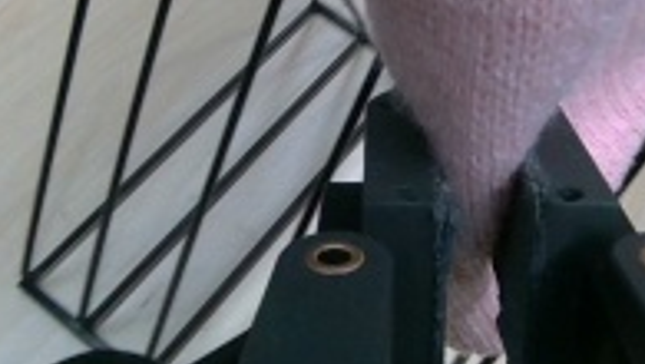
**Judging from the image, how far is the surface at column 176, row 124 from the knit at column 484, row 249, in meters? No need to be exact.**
That's roughly 0.26 meters.

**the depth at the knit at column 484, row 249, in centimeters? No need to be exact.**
The camera is 10 centimeters from the knit at column 484, row 249.

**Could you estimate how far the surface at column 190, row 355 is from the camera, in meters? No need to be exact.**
0.30 meters or so.

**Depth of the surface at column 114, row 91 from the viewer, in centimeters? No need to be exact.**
Roughly 35 centimeters.

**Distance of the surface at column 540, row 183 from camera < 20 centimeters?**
yes

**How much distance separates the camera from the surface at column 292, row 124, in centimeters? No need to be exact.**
I'd say 34 centimeters.

